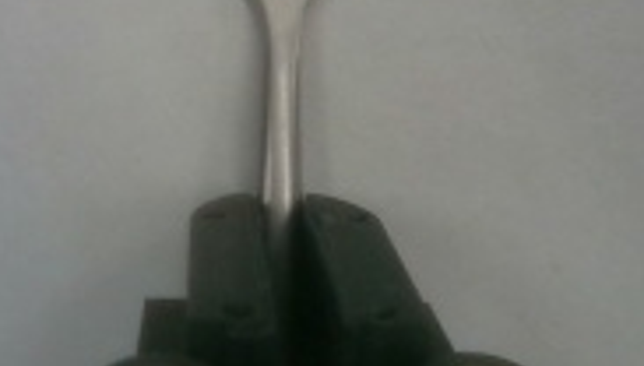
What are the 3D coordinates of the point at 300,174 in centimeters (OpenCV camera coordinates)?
(-0.3, -0.1, 10.8)

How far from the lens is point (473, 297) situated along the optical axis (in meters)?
0.115

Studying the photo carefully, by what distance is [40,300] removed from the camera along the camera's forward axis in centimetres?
10.7

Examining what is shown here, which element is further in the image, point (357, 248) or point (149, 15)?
point (149, 15)

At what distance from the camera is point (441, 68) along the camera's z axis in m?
0.114

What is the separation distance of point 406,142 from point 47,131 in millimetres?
52

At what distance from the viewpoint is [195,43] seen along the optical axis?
0.109m

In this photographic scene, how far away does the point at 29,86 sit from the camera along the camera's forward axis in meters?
0.106

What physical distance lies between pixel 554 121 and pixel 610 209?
1.5 cm

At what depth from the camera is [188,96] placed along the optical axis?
0.109m

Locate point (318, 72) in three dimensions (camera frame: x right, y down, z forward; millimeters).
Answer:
(-1, -16, 112)

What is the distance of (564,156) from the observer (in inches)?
4.59

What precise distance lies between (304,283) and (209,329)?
0.019 metres

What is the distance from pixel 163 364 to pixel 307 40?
0.058m

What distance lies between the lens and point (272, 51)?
0.109m

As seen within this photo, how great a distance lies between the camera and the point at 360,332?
0.230 ft

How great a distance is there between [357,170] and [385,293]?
0.040 metres

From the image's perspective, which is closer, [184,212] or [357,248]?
[357,248]

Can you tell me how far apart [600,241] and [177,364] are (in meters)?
0.073

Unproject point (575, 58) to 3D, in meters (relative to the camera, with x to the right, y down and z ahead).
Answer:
(0.036, -0.018, 0.116)
